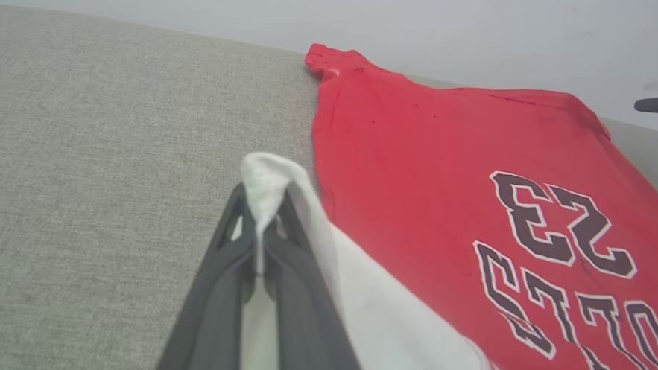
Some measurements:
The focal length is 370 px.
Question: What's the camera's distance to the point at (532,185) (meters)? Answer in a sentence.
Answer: From the viewpoint of this photo, the point at (532,185) is 0.315 meters away.

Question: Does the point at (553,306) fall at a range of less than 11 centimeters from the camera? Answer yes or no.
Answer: no

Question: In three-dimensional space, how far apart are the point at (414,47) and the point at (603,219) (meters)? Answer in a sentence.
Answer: The distance separating the point at (414,47) and the point at (603,219) is roughly 0.403 meters.

